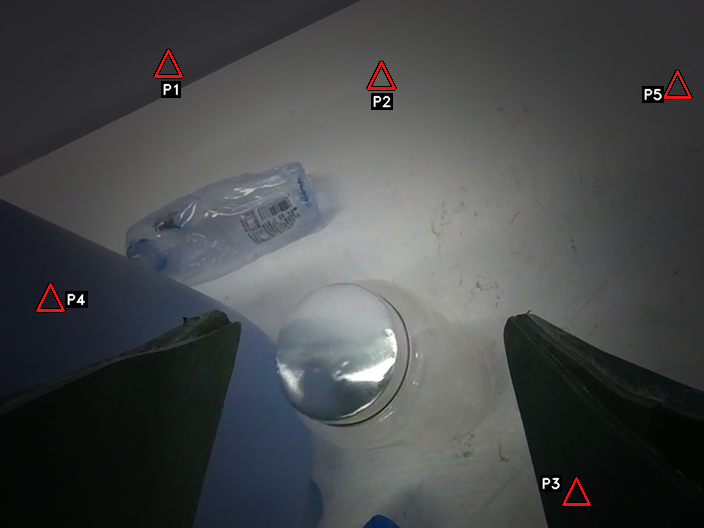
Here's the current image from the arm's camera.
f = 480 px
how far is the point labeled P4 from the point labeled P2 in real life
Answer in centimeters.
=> 30
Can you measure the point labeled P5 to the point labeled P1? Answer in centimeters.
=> 44
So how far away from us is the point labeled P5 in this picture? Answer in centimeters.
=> 28
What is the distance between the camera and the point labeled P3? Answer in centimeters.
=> 10
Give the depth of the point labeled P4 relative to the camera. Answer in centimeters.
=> 16
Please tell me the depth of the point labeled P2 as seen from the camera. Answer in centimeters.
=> 39
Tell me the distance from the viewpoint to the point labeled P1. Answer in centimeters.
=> 48
